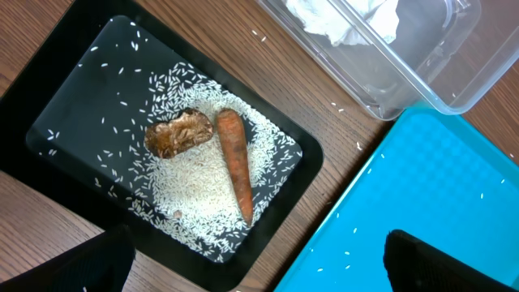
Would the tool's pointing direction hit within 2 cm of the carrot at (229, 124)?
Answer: No
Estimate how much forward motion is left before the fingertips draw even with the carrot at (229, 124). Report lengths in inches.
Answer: Still 6.8 in.
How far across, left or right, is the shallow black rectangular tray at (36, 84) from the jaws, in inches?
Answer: 8.0 in to the left or so.
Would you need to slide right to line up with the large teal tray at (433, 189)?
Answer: Yes
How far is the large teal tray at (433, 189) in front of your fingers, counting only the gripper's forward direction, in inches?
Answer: Estimated 8.0 in.
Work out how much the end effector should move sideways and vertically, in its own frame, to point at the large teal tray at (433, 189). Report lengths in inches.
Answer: Move 8.7 in to the right and 4.8 in down.
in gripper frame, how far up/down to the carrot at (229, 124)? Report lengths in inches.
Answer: The TCP, moving up or down in gripper coordinates to center on the carrot at (229, 124), needs to go 0.9 in down.
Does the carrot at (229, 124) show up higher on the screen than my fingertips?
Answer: Yes.
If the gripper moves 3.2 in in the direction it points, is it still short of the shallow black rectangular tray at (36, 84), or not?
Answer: Yes
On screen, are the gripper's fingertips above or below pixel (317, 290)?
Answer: In the picture, the gripper's fingertips are above pixel (317, 290).
